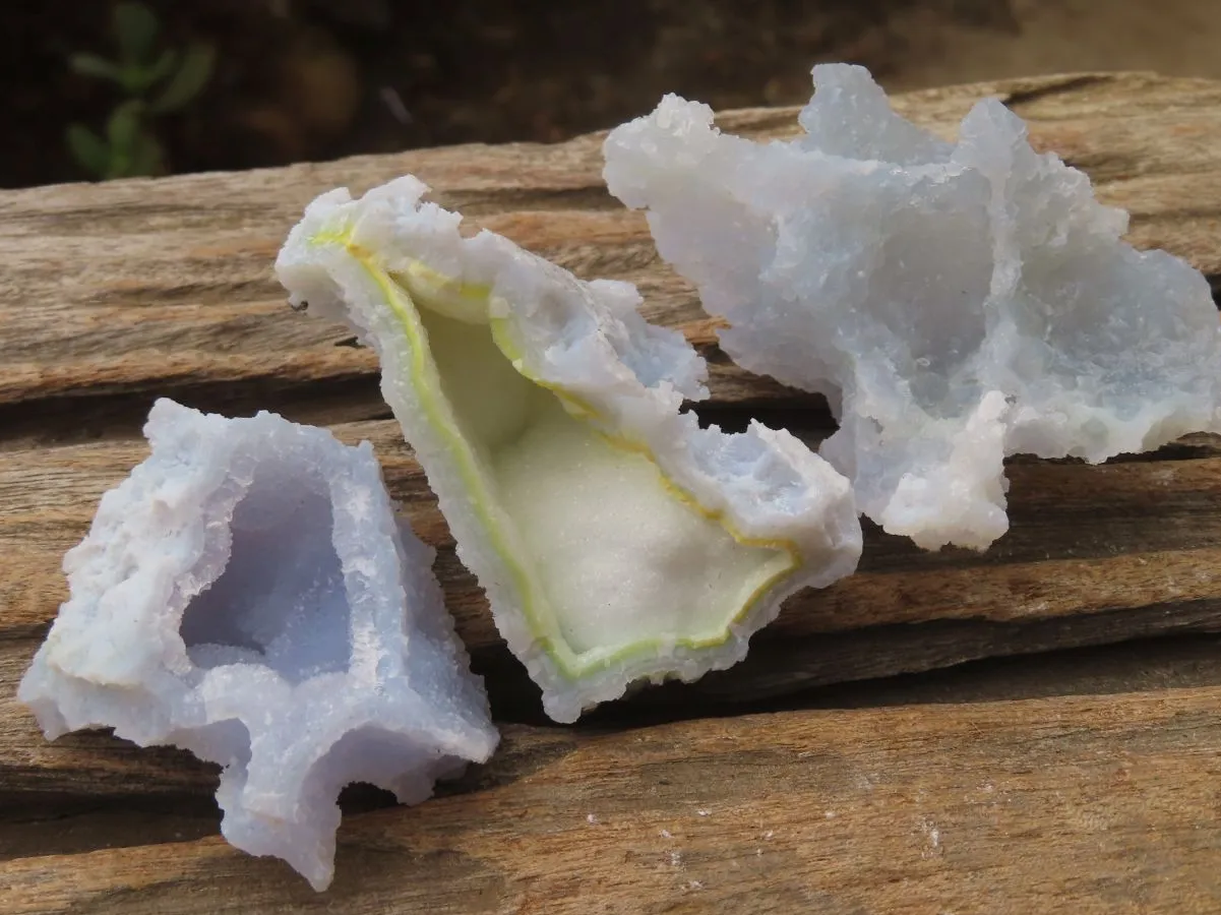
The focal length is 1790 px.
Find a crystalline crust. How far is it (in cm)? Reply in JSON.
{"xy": [927, 293], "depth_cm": 24.6}
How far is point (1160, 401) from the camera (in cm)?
24.1
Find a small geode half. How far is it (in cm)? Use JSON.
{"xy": [261, 629], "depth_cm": 22.7}
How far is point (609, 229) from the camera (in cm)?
30.3
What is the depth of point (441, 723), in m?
0.217
